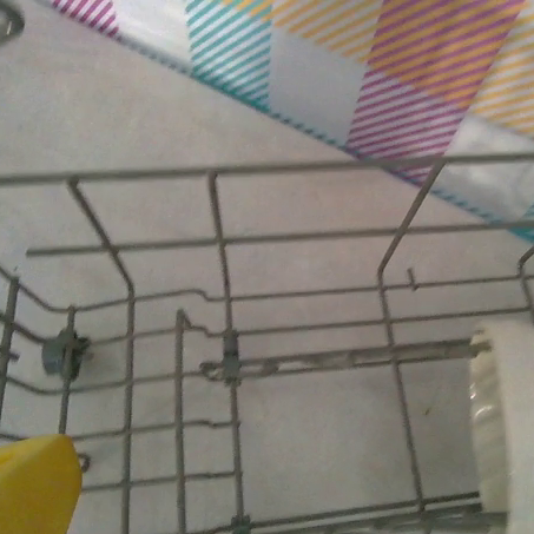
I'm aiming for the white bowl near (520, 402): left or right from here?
right
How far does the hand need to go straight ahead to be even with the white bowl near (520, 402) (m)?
about 0.086 meters
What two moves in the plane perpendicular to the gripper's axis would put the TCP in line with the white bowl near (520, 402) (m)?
0.091 meters to the right and 0.059 meters down
